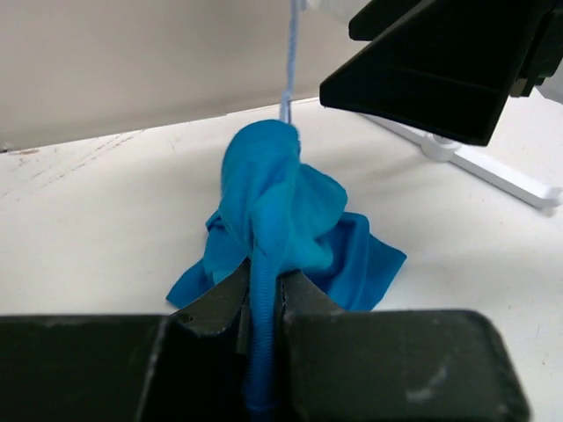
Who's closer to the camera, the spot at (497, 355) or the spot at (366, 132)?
the spot at (497, 355)
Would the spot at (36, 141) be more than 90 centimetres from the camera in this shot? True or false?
false
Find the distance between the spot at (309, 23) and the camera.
58.6 centimetres
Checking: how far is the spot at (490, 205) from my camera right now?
50.4 centimetres
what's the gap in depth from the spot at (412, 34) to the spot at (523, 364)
22.8 centimetres
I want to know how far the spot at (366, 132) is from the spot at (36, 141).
57.8 centimetres
